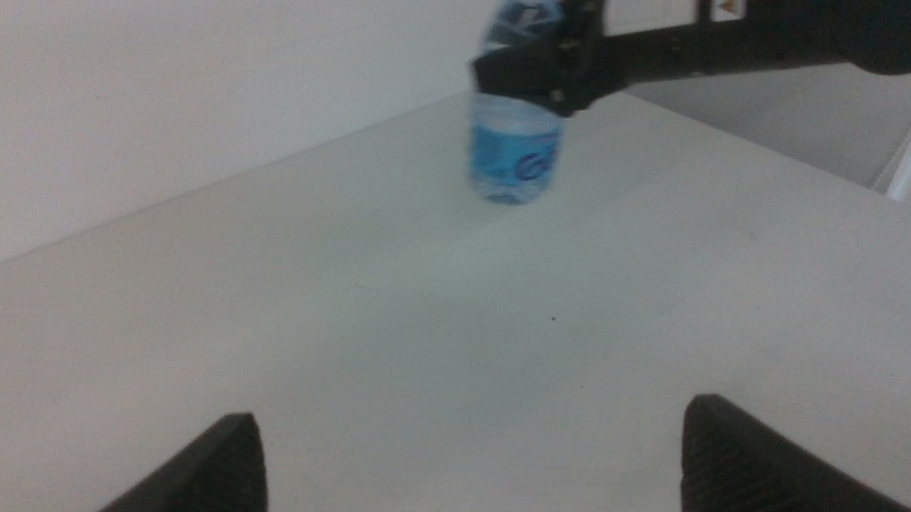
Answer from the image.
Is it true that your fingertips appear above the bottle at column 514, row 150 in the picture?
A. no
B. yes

A

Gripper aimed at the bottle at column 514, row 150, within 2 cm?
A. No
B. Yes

A

